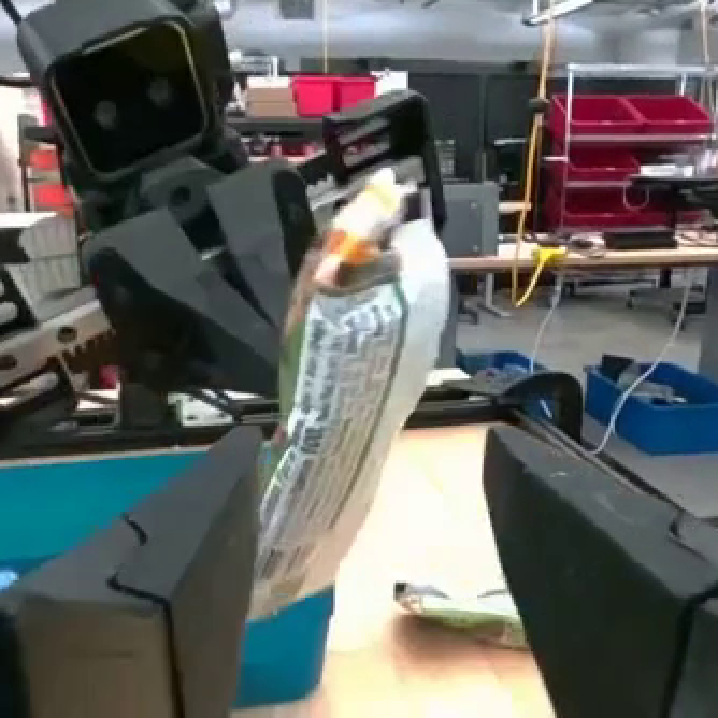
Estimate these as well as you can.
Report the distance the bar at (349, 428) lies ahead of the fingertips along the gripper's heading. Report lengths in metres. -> 0.028 meters
